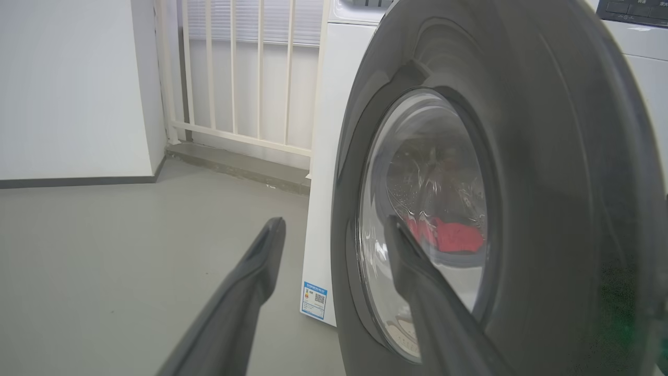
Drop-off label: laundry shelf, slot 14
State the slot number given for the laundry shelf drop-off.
Slot 14

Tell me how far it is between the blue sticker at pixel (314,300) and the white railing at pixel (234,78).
About 60.1 inches.

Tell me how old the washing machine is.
The photo can't show the washing machine's age, so I can't tell.

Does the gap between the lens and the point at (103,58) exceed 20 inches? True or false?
True.

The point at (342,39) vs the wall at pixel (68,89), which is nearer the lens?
The point at (342,39).

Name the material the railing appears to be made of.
Painted metal, by the look of it

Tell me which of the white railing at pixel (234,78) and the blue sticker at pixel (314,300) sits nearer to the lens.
The blue sticker.

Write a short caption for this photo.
Gripper beside an open washing machine door

